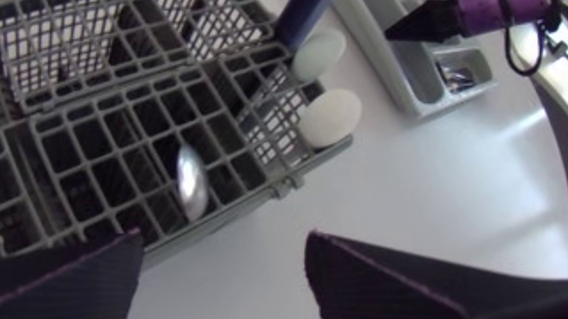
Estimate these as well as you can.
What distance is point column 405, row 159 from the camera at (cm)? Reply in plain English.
Roughly 44.6 cm.
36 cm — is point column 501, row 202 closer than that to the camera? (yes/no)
no
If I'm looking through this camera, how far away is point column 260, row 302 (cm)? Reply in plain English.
It's about 31.8 cm away.
